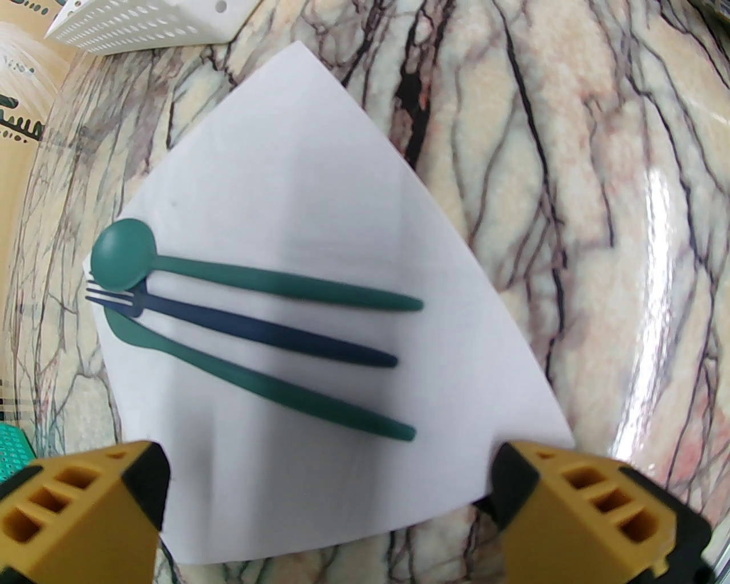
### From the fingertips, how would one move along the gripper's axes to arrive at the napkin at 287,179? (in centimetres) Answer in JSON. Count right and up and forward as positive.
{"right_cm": -0.8, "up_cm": 5.2, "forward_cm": 8.4}

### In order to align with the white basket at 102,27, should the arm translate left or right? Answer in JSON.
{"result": "left"}

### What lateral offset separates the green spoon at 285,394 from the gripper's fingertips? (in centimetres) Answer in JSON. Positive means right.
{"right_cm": -1.0}

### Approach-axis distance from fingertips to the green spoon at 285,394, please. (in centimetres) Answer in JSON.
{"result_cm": 3.7}

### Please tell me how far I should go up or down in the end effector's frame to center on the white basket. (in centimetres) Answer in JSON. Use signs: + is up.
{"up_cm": 16.4}

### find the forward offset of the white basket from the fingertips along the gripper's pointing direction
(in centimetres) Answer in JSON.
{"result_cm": 20.3}

